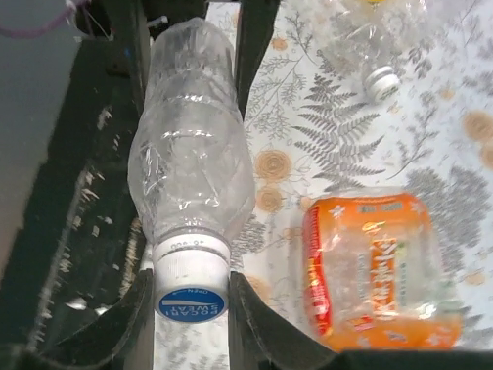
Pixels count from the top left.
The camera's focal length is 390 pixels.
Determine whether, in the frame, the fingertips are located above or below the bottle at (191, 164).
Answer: Below
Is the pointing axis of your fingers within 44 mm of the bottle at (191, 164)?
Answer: Yep
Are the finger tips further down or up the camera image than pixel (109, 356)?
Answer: Up
